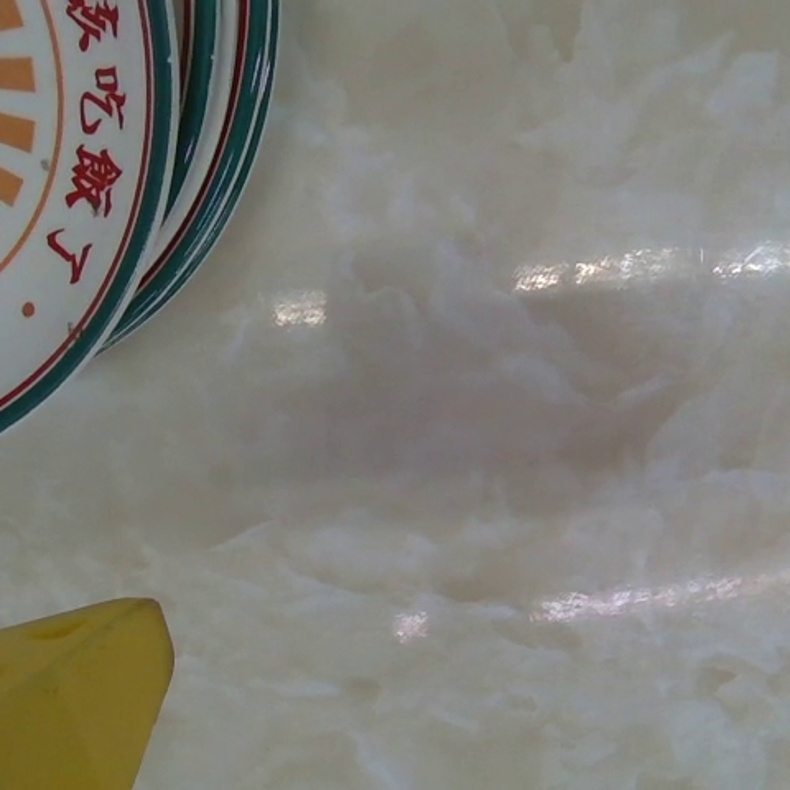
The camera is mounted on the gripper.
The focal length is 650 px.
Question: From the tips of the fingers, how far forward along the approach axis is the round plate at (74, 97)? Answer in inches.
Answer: The round plate at (74, 97) is 3in ahead.

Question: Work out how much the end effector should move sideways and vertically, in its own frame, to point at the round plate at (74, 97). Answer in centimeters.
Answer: Shift 9cm to the left and 7cm up.

